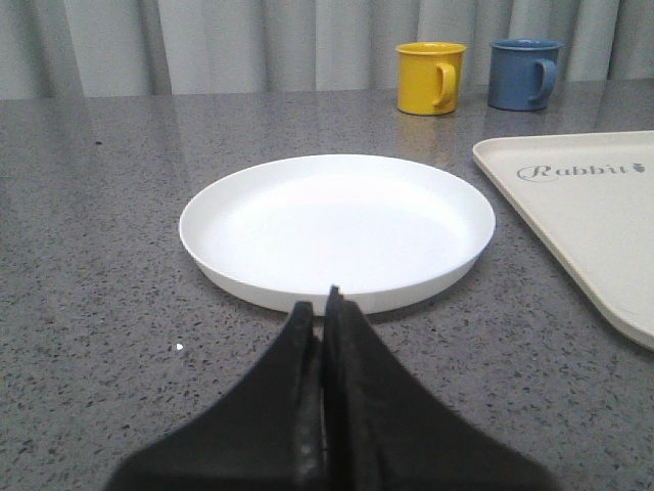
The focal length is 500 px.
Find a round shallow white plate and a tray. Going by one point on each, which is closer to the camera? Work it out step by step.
Round shallow white plate: pixel (384, 229), depth ≈ 31.4 cm
Tray: pixel (579, 188), depth ≈ 35.5 cm
Depths: 31.4 < 35.5
Closer: round shallow white plate
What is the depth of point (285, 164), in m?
0.38
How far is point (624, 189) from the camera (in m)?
0.35
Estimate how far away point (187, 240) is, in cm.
27.2
